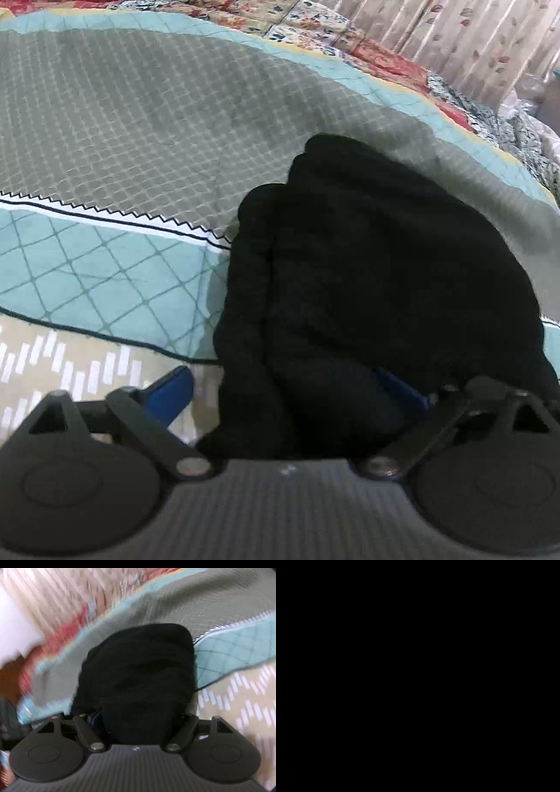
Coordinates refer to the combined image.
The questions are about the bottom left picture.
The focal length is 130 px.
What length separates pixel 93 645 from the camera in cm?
46.0

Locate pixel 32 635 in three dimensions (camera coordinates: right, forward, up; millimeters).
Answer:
(-1174, 1057, 475)

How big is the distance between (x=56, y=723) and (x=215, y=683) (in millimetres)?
149

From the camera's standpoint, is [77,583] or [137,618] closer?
[137,618]

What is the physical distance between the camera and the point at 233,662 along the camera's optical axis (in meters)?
0.116

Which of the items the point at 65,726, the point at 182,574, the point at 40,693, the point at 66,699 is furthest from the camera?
the point at 40,693

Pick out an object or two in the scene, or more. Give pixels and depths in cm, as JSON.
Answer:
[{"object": "pants", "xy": [141, 671], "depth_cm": 12.7}]

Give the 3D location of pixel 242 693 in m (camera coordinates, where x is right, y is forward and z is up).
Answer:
(0.101, 0.090, -0.015)

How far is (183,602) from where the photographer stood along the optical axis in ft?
0.925

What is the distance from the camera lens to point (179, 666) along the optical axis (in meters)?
0.125

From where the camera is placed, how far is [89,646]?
0.470 metres

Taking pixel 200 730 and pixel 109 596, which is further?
pixel 109 596

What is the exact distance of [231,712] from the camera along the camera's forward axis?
0.088 meters

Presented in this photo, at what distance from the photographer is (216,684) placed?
11.7 cm

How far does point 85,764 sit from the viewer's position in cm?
4.1

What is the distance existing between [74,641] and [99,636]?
189 millimetres

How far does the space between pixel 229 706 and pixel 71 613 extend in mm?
1429

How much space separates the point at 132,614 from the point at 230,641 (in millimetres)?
302
